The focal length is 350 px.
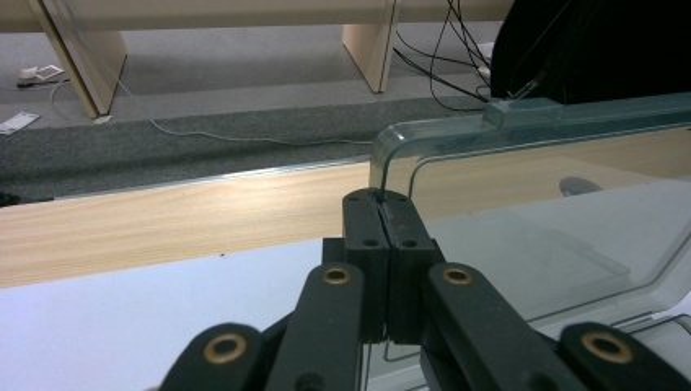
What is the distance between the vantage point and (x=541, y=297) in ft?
0.678

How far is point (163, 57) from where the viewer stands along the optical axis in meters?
1.794

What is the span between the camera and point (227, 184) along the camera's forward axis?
0.330 metres

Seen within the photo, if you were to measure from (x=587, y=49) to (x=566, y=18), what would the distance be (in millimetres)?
132

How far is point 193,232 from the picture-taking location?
0.290 meters

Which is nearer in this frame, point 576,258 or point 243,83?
point 576,258

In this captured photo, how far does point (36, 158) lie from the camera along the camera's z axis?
1.215 metres

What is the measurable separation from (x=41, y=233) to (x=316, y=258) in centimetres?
22.1

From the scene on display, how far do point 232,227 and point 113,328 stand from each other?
0.110 metres

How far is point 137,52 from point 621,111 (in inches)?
85.12

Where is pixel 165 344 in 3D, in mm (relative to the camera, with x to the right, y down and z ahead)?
(-106, 89, 208)

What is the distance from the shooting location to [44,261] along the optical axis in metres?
0.260

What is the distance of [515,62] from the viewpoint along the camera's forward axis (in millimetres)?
1313

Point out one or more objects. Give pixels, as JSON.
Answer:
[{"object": "lid", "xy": [538, 220]}]

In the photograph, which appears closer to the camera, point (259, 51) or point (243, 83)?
point (243, 83)

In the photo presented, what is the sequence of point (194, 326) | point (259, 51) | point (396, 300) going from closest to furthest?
point (396, 300) → point (194, 326) → point (259, 51)

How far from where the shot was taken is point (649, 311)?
211 mm

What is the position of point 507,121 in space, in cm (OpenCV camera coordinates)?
(4.9, -2.2, 10.6)
